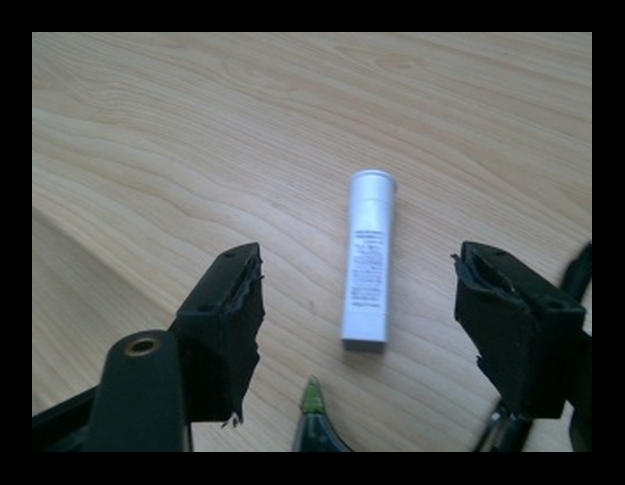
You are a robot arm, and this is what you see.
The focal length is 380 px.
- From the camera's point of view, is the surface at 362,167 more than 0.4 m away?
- no
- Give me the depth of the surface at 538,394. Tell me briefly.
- 0.071 m or so.
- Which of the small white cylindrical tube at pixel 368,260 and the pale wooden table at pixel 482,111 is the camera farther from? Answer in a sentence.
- The more distant is the pale wooden table.
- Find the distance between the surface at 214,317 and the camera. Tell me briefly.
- Maybe 0.069 m.
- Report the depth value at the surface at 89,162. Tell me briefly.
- About 0.262 m from the camera.
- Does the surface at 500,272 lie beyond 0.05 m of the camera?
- yes
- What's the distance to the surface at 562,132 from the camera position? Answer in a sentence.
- It's roughly 0.232 m from the lens.
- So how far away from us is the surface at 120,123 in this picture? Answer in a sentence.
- It's roughly 0.282 m from the lens.
